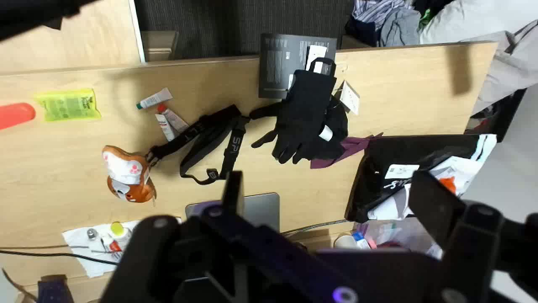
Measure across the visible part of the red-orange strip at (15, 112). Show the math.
Actual size ~ 4.0 cm
Edges: (14, 103), (18, 124)
Apparent size = sqrt((18 - 14)**2 + (124 - 103)**2) = 21 px
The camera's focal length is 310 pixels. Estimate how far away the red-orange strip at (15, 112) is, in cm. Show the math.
Distance = focal length * actual size / apparent size = 310 * 4.0 / 21 = 59.0 cm
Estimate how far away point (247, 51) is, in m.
1.38
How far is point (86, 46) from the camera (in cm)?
60.9
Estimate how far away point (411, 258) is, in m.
0.09
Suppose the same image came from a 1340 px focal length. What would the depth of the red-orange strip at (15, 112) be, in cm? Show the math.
Distance = focal length * actual size / apparent size = 1340 * 4.0 / 21 = 255.2 cm
